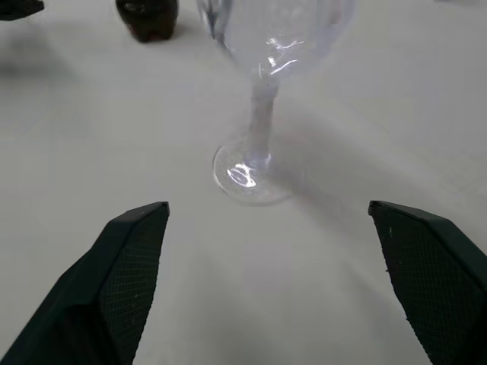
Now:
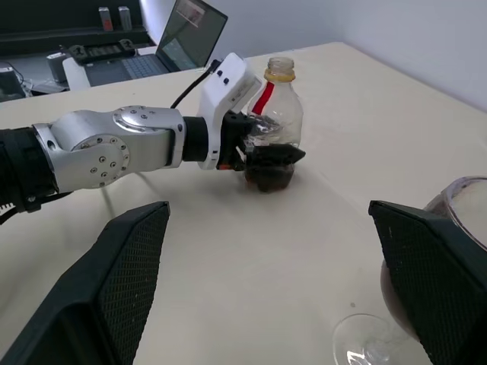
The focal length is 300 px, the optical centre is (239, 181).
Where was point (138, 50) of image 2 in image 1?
out of view
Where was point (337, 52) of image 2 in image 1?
out of view
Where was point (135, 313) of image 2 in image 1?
on the gripper
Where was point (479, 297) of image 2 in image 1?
on the gripper
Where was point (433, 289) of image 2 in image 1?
on the gripper
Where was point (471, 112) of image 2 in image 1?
out of view
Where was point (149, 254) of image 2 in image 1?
on the gripper
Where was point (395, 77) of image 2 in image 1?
out of view
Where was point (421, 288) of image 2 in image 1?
on the gripper
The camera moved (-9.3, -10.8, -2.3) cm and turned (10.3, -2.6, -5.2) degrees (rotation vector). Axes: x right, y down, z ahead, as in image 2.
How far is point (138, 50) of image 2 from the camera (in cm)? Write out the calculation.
Same point in image 1: out of view, so can't triangulate
Depth ≈ 103.9 cm
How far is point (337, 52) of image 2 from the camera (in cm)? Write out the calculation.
Same point in image 1: out of view, so can't triangulate
Depth ≈ 80.4 cm
